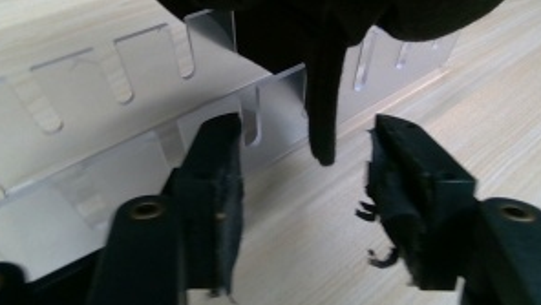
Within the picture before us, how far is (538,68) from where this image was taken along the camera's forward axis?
0.311 m

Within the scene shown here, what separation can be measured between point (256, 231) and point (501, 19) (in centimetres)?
31.3

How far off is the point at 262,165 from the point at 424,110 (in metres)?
0.125

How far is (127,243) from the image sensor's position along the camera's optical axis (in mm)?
65

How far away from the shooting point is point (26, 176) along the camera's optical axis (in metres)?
0.207

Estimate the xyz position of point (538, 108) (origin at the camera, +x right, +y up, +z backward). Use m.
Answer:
(0.193, 0.032, -0.281)

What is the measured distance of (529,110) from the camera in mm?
278

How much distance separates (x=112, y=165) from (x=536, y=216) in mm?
132

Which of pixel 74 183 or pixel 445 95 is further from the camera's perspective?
pixel 445 95

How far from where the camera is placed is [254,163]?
0.724 ft

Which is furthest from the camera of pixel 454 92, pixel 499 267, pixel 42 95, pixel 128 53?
pixel 454 92

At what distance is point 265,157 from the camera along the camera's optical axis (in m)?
0.224

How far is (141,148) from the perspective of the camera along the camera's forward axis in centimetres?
15.2

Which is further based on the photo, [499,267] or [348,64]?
[348,64]

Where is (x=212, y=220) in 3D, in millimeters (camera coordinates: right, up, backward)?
(-11, -13, -77)

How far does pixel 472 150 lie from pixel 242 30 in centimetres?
16.3

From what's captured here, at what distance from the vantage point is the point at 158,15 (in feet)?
1.072
